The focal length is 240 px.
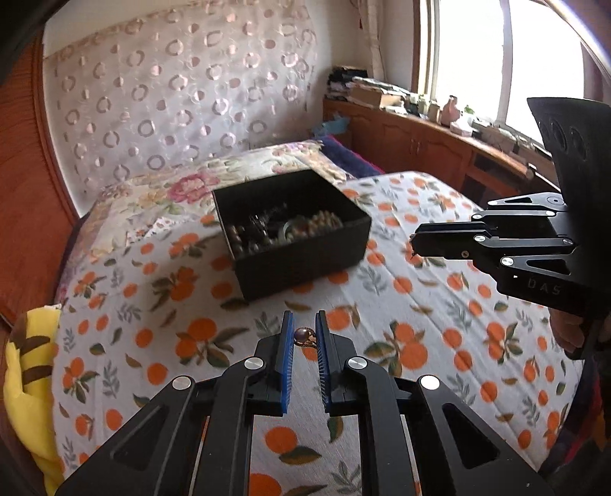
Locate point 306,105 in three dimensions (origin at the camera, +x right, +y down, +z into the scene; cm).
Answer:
(0.7, -142.5, 182.6)

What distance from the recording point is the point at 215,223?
0.296 m

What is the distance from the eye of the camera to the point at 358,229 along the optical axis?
0.204 m

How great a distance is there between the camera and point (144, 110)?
1221 mm

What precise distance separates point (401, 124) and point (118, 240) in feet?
5.555

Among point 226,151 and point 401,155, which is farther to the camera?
point 226,151

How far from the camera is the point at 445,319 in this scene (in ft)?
0.618

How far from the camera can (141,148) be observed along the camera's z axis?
1406mm

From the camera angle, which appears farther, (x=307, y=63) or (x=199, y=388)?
(x=307, y=63)

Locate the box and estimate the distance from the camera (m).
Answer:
[294, 229], 0.251 m

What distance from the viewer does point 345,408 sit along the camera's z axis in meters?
0.065

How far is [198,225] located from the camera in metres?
0.293

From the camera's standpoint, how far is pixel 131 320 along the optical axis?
18.4cm

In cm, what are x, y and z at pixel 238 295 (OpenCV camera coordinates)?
(-6.2, 3.4, 21.2)

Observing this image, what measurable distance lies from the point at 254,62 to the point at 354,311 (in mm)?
2088

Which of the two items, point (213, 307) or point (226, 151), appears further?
point (226, 151)

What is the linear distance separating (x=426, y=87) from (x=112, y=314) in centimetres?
227.0

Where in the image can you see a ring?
(302, 338)

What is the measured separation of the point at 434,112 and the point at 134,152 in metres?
2.331
